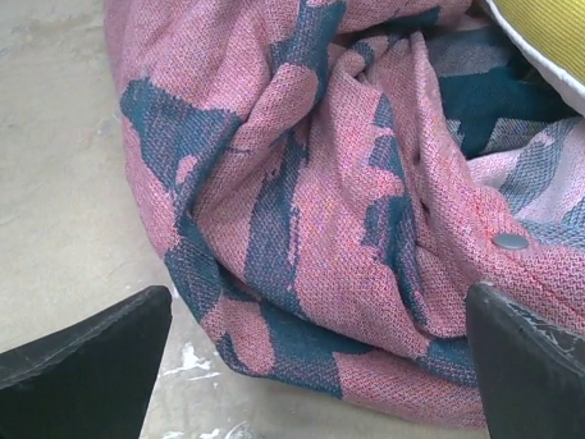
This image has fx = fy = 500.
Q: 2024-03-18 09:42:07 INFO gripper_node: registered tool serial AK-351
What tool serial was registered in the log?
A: AK-351
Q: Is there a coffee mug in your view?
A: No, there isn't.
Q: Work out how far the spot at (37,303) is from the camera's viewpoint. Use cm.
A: About 25.3 centimeters
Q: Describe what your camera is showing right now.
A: A rumpled pink and dark blue-green patterned cloth lies on a worn beige surface, with something yellow with a white edge at the top right and two dark gripper fingers at the lower sides.
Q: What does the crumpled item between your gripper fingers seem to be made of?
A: It seems to be made of woven or knitted fabric.
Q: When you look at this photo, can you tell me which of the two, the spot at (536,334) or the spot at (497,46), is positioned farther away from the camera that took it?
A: The spot at (497,46)
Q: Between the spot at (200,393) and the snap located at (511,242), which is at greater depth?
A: The spot at (200,393)
